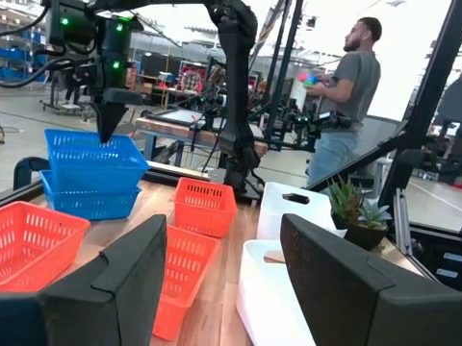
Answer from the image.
Which way does the blue basket located at [105, 167] travel if it's shoved outward, away from the photo's middle, left or right? Left.
If the right half of the photo were blacked out, could you still see the blue basket located at [105, 167]? Yes.
